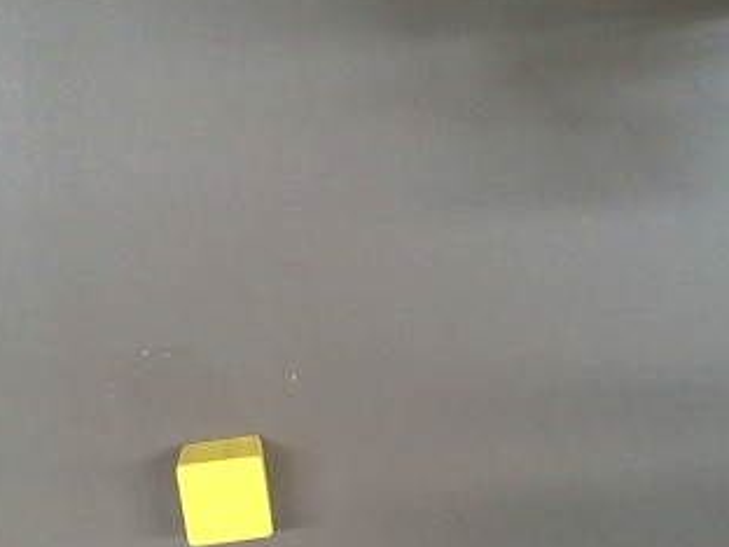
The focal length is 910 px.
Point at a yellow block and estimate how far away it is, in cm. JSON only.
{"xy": [225, 492], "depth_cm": 51.2}
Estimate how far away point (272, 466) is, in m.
0.562
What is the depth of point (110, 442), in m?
0.560
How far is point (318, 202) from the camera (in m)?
0.532
